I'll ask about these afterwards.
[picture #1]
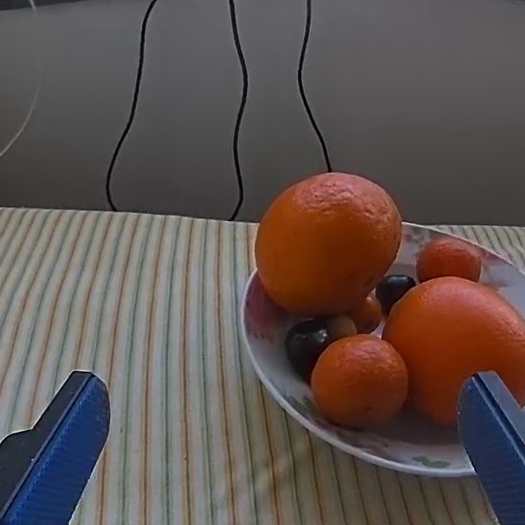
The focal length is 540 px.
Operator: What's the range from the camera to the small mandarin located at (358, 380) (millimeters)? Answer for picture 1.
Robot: 202
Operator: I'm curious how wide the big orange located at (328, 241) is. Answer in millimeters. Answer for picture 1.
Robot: 61
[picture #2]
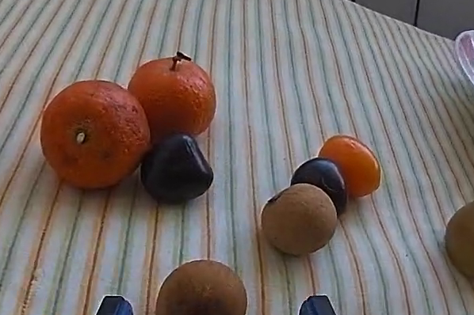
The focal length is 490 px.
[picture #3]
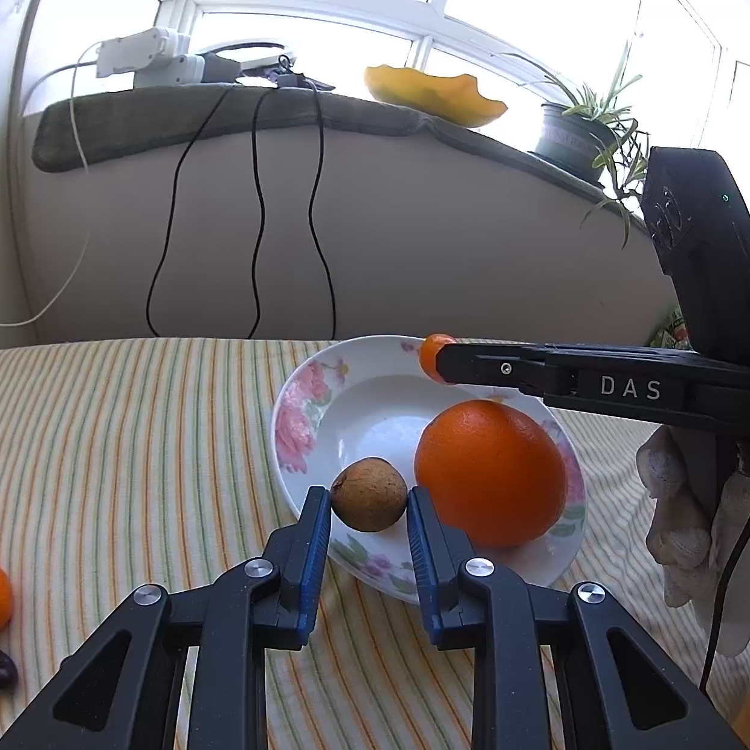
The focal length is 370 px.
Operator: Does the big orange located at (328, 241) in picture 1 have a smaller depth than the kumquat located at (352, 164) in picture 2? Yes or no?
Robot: no
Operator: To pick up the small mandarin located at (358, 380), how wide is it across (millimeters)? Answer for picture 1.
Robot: 39
